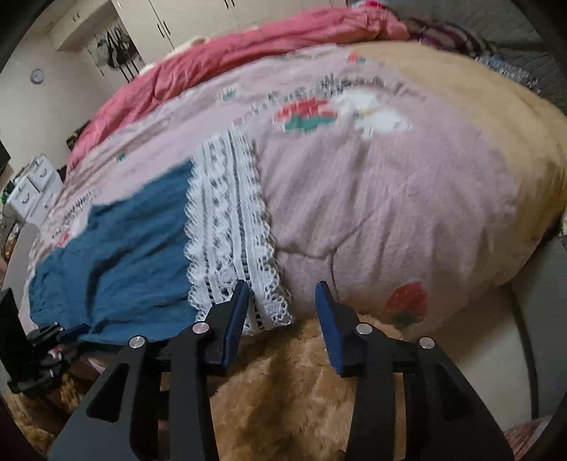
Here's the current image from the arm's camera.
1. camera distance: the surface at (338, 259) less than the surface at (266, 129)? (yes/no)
Yes
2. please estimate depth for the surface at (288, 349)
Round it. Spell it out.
Five inches
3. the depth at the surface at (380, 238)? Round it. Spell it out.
Six inches
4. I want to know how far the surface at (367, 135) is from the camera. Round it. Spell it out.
Seven inches
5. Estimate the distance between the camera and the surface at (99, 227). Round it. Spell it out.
Nine inches
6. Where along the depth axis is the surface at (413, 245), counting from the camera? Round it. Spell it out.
Five inches
